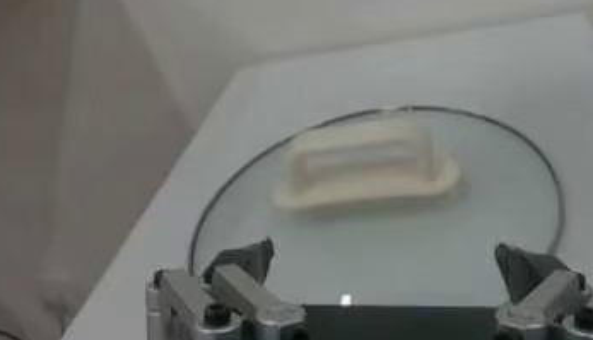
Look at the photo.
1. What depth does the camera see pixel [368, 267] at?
About 391 mm.
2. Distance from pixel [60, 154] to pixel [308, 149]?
About 664 mm.
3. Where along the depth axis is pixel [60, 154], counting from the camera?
About 948 mm.
